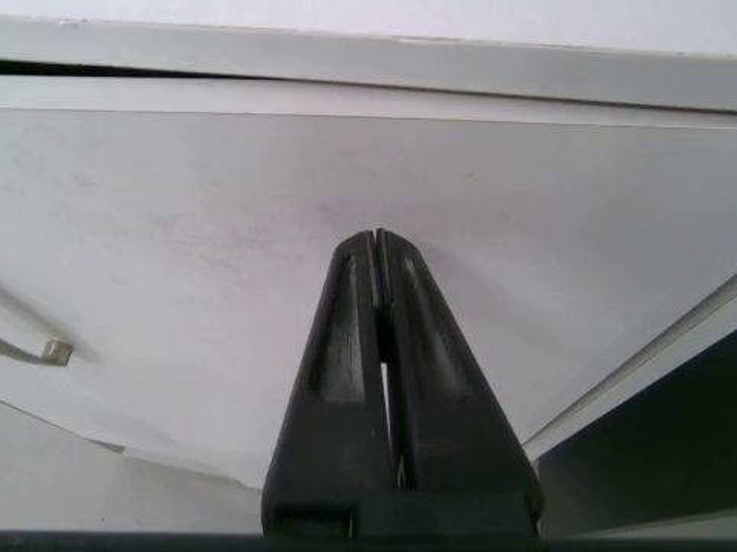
Is the spot at pixel (x=188, y=519) nearer to the point the photo was taken from than the spot at pixel (x=719, y=391)? Answer yes or no.
Answer:
no
Is the spot at pixel (x=587, y=468) nearer to the point the photo was taken from than the spot at pixel (x=656, y=437)? Answer yes or no.
Answer:
no
Is the spot at pixel (x=648, y=446) nearer to the point the photo was taken from than the spot at pixel (x=702, y=417)? Answer yes or no.
Answer:
no
Let me know the depth of the spot at pixel (x=697, y=453). I need it in metres.
Answer:
0.486 m.
